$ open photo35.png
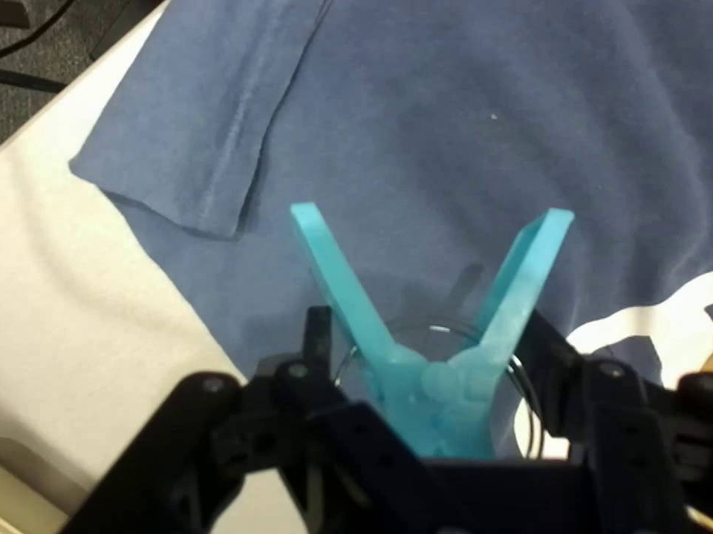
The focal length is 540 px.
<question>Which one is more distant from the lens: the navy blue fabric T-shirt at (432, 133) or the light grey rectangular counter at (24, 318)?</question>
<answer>the light grey rectangular counter</answer>
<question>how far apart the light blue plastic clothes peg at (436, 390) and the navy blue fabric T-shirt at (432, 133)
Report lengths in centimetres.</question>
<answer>around 14.0 centimetres</answer>
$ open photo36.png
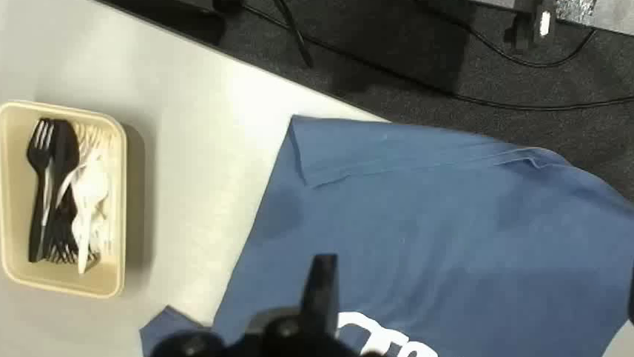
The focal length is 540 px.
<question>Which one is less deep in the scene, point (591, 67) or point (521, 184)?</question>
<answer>point (521, 184)</answer>
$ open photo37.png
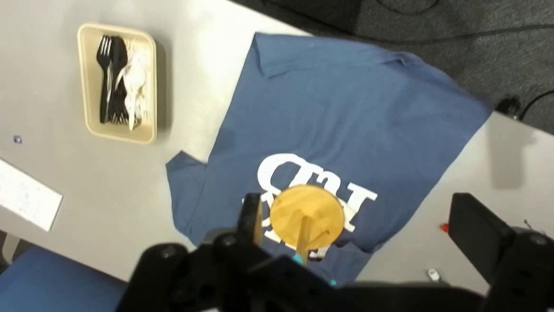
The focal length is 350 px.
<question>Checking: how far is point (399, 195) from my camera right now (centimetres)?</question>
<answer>around 71.7 centimetres</answer>
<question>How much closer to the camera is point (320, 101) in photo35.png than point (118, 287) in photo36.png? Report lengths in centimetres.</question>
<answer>43.5 centimetres</answer>
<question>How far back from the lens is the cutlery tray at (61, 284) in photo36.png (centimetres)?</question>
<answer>around 69.9 centimetres</answer>
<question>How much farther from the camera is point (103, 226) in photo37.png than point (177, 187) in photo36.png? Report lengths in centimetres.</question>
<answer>21.3 centimetres</answer>
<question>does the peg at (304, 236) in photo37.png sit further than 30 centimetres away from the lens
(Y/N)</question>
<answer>Y</answer>
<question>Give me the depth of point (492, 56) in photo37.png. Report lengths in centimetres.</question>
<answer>around 131.4 centimetres</answer>
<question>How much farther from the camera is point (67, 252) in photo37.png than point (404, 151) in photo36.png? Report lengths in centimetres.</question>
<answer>34.5 centimetres</answer>
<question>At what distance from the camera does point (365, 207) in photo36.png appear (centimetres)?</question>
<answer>around 62.7 centimetres</answer>
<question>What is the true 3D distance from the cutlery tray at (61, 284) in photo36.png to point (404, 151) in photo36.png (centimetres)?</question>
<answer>around 45.1 centimetres</answer>
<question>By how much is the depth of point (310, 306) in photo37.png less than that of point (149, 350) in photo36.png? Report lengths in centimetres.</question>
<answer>64.0 centimetres</answer>
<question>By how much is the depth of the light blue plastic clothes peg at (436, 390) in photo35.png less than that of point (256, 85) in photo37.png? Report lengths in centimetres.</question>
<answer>54.3 centimetres</answer>
